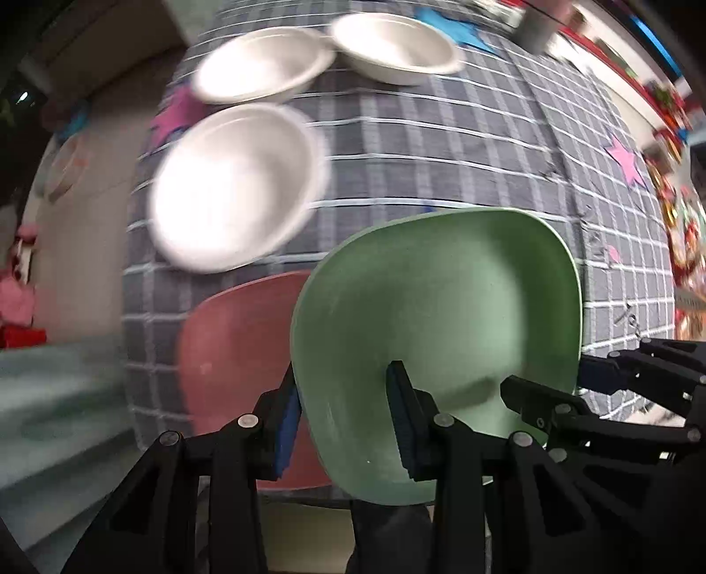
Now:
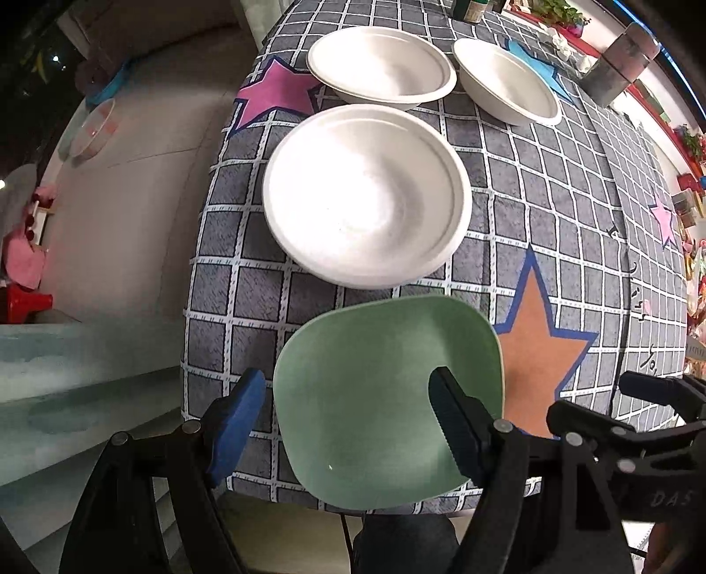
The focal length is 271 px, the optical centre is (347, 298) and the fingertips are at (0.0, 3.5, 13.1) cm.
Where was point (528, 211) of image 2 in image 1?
[427, 166]
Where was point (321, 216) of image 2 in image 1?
[205, 216]
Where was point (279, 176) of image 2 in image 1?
[164, 192]
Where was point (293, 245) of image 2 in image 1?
[176, 249]
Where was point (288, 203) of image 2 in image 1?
[175, 213]
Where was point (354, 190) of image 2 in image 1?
[235, 186]
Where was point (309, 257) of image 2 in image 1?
[188, 256]
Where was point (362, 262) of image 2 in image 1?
[243, 250]
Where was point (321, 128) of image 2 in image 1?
[196, 140]
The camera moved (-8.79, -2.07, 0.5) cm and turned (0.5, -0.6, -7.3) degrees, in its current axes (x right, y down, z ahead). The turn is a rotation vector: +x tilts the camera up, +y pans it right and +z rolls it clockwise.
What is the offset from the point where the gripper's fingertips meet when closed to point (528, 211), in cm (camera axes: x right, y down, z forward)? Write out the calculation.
In image 1: (427, 166)
Lens distortion: too large to triangulate
Estimated depth: about 20.6 cm
Right of the camera: about 17.3 cm
Down from the camera: about -8.4 cm
From the fingertips = (right, down, depth) - fingertips = (17.3, -8.4, 20.6) - (0.0, 3.5, 13.1) = (17.3, -11.9, 7.5) cm
Between the fingers? no
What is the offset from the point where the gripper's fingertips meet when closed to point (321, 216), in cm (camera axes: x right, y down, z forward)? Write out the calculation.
In image 1: (205, 216)
Lens distortion: too large to triangulate
Estimated depth: about 19.1 cm
Right of the camera: about -1.8 cm
Down from the camera: about -6.0 cm
From the fingertips = (right, down, depth) - fingertips = (-1.8, -6.0, 19.1) - (0.0, 3.5, 13.1) = (-1.8, -9.5, 6.0) cm
Between the fingers? no
